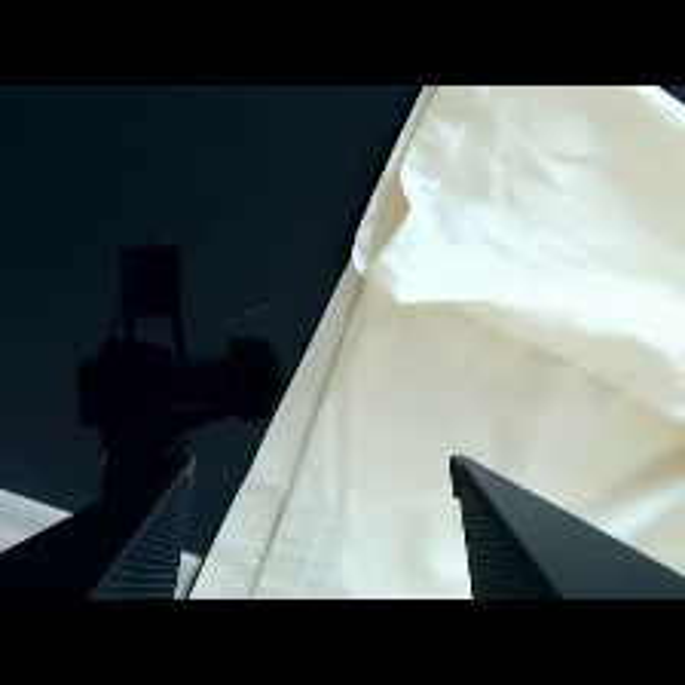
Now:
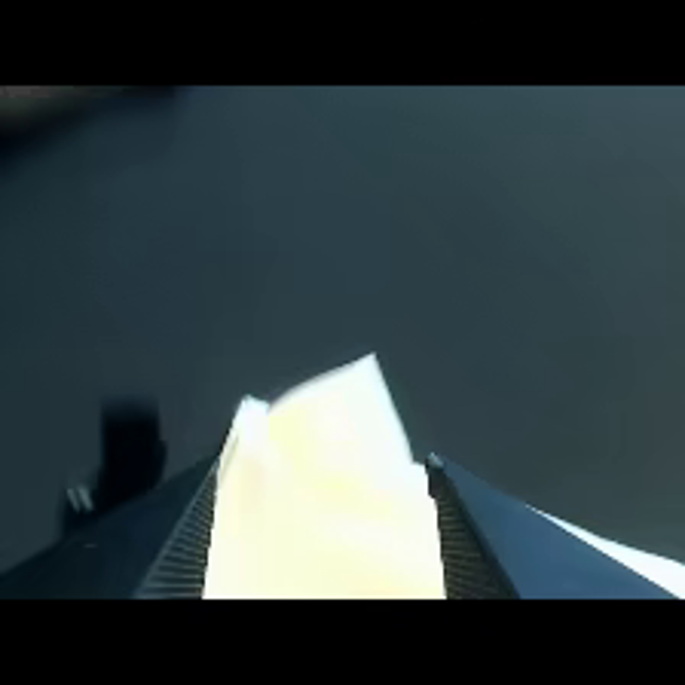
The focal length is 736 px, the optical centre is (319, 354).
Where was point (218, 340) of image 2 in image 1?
out of view
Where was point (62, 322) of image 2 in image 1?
out of view
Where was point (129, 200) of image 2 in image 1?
out of view
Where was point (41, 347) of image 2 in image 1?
out of view
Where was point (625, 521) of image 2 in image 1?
out of view
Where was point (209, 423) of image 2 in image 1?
out of view
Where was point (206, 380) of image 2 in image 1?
out of view
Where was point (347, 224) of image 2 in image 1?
out of view
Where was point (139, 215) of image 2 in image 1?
out of view
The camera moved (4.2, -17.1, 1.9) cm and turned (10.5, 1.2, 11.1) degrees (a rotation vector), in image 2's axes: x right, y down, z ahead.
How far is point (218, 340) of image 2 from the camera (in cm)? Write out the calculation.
Same point in image 1: out of view, so can't triangulate
Estimated depth: about 30.6 cm
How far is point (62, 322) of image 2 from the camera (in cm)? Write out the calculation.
Same point in image 1: out of view, so can't triangulate
Estimated depth: about 29.3 cm
